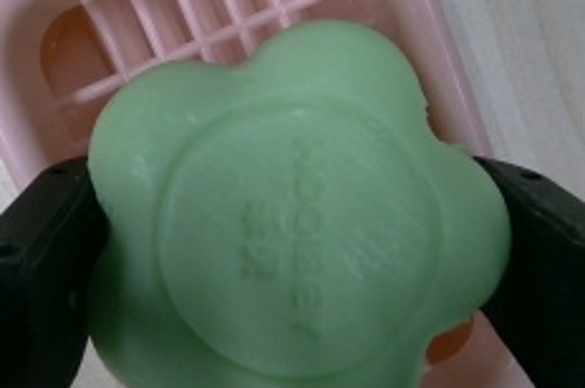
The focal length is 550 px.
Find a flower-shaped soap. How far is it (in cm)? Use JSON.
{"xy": [311, 235], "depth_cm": 6.9}
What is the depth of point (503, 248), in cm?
7.7
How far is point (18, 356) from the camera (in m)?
0.067
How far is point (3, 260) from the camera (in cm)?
6.3
